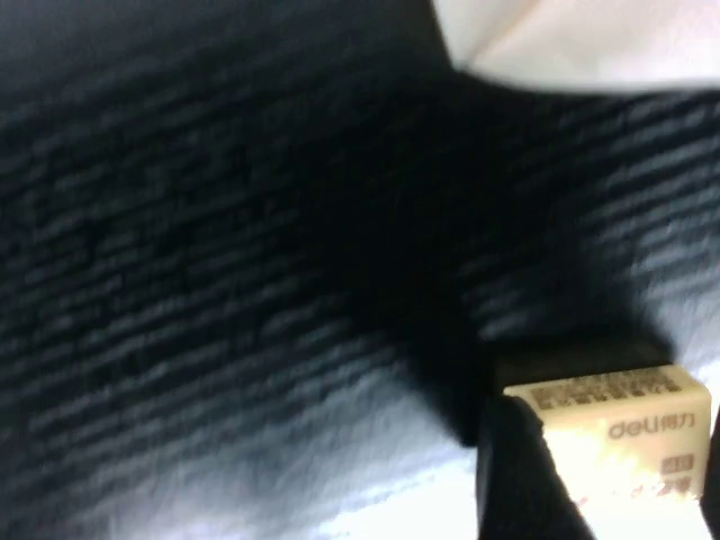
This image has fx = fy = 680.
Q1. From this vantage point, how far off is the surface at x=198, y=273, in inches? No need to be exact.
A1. 5 in

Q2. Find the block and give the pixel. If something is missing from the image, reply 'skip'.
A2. x=613, y=440

